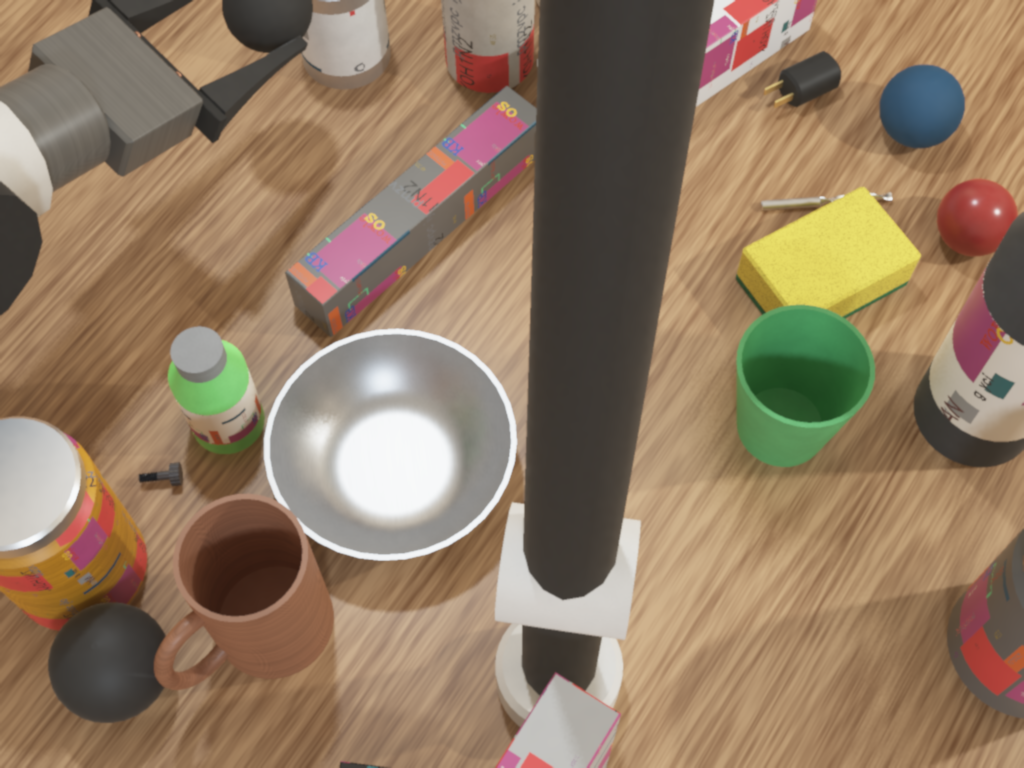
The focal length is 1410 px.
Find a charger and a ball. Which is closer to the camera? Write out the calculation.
Charger: at (807, 80), depth ≈ 98.1 cm
Ball: at (106, 662), depth ≈ 76.1 cm
Comparison: 76.1 < 98.1
Answer: ball
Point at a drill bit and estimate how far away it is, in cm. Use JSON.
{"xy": [808, 202], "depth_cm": 95.8}
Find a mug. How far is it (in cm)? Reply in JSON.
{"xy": [242, 579], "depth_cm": 84.5}
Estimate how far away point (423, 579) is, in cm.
84.8
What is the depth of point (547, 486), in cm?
53.2
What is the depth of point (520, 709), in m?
0.780
